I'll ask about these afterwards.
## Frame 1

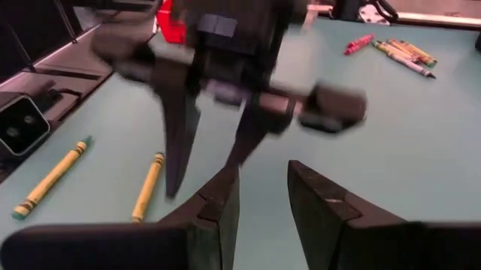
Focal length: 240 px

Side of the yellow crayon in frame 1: left.
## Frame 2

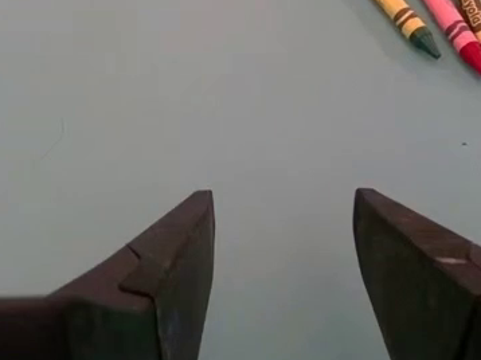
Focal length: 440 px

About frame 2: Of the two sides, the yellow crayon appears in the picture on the right.
